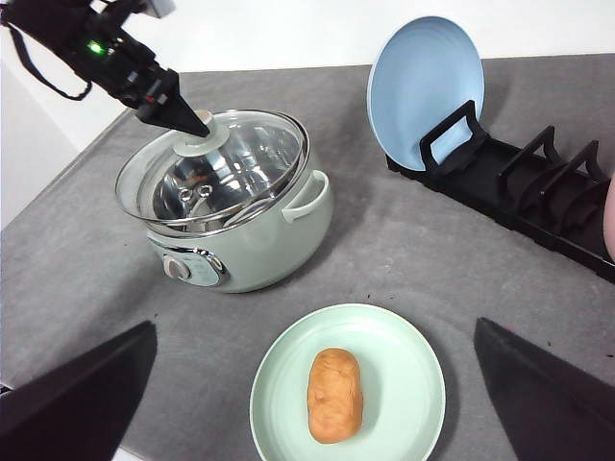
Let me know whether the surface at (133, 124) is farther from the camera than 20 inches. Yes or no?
yes
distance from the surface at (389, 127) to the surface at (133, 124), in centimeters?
approximately 67.7 centimeters
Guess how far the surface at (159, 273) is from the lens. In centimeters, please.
approximately 66.1 centimeters
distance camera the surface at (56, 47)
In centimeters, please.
approximately 40.3 centimeters
